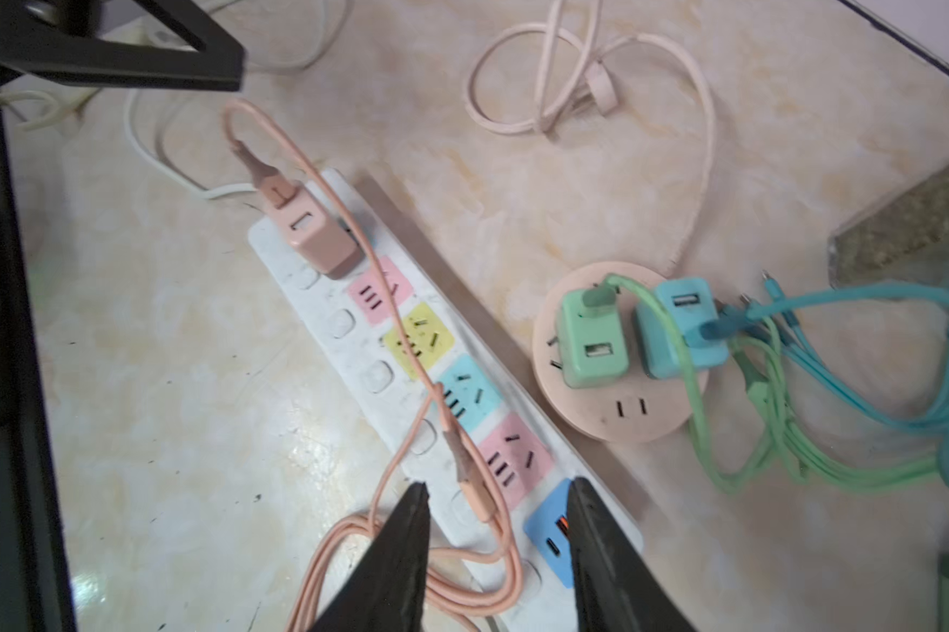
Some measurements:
Say the depth of the teal plug @ (592, 340). (in cm) A rough figure will do. Just the number.

17

Operator question: is the teal plug @ (592, 340) on the right of the gripper? Write 1 for yes and 0 for no.

1

